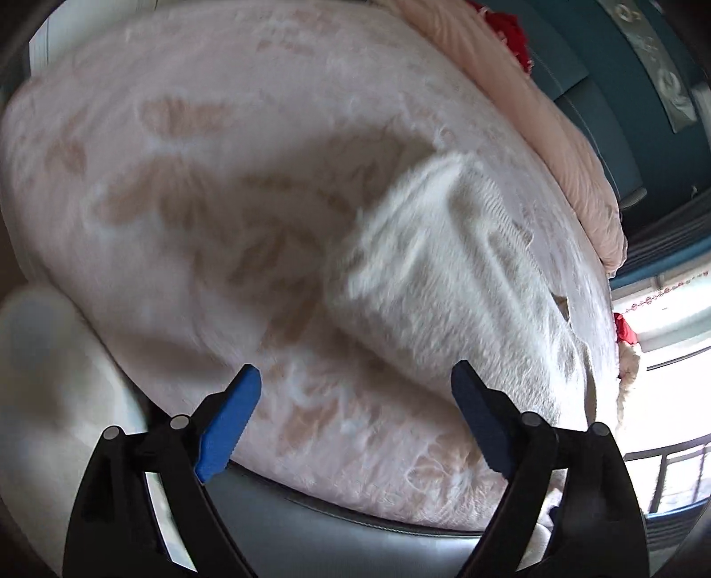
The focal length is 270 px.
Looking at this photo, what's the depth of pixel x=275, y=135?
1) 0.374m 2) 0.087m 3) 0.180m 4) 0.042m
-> 3
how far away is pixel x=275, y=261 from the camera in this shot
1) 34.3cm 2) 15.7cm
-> 2
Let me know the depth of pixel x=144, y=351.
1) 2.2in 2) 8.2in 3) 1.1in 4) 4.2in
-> 4
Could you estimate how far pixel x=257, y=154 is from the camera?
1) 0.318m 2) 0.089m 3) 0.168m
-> 3
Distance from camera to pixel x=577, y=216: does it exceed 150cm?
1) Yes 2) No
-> 2
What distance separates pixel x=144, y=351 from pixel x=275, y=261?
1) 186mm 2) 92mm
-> 2
